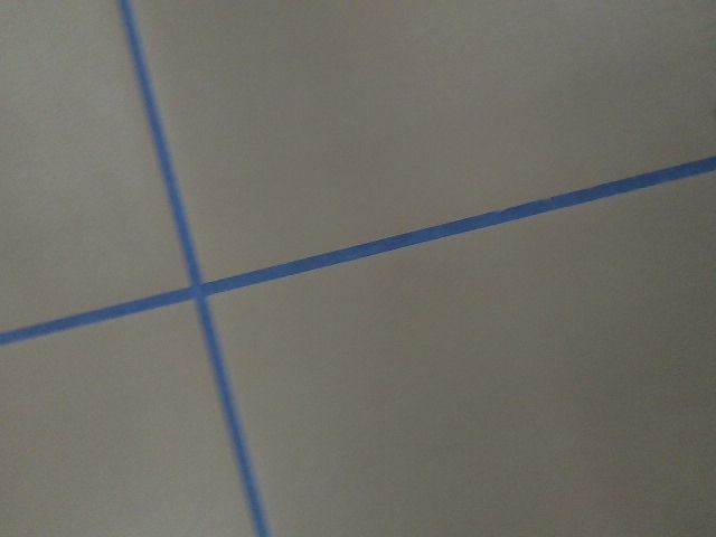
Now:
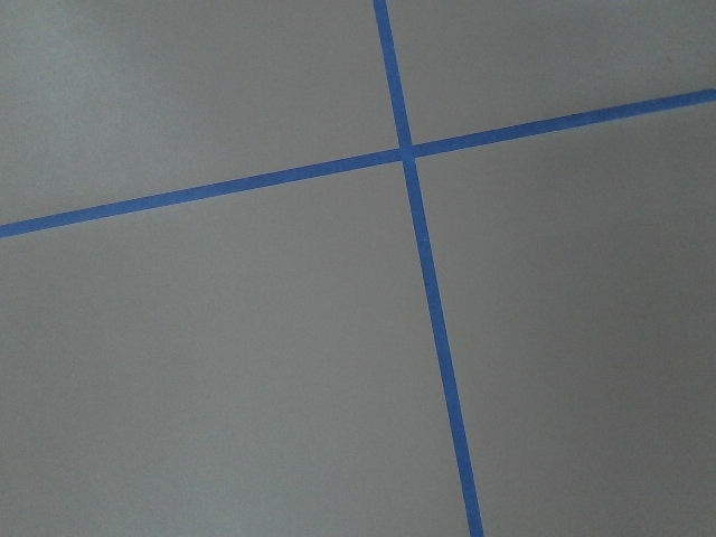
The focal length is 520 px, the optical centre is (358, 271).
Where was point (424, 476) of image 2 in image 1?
out of view
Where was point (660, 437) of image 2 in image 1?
out of view
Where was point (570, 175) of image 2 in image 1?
[355, 307]
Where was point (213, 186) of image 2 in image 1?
out of view
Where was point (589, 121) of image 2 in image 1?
[371, 252]
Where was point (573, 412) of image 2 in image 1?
out of view
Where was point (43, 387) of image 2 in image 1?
out of view
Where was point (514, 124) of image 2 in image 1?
[299, 258]
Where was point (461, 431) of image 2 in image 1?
out of view
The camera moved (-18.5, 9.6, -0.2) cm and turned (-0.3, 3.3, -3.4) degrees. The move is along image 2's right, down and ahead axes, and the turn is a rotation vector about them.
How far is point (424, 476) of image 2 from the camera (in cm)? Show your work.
Match in image 1: out of view, so can't triangulate
Estimated depth ≈ 39.1 cm
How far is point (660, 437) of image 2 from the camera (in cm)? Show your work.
Match in image 1: out of view, so can't triangulate
Estimated depth ≈ 38.0 cm
